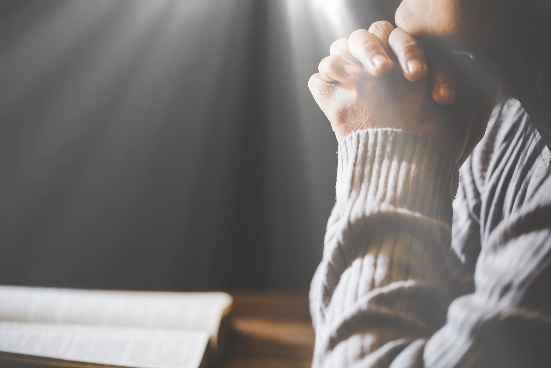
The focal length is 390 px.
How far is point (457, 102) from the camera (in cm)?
26.0
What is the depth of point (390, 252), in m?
0.220
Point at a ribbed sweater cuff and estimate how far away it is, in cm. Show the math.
Position in the image: (395, 174)
Endpoints: (338, 165), (456, 184)
Apparent size = sqrt((456 - 338)^2 + (184 - 165)^2) = 120 px
Actual size: about 7.5 cm
Distance = focal length * actual size / apparent size = 390 * 7.5 / 120 = 24.4 cm
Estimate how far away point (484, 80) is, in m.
0.256
